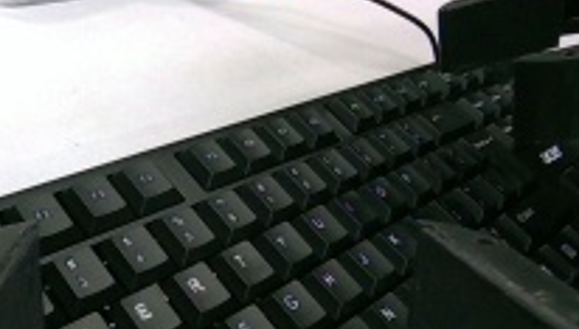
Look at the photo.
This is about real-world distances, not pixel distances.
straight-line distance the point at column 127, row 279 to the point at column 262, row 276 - 0.04 metres
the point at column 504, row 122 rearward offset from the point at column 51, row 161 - 0.11 metres
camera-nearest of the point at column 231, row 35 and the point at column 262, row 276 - the point at column 262, row 276
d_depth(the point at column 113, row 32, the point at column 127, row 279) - 0.12 metres
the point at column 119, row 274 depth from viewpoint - 0.17 metres
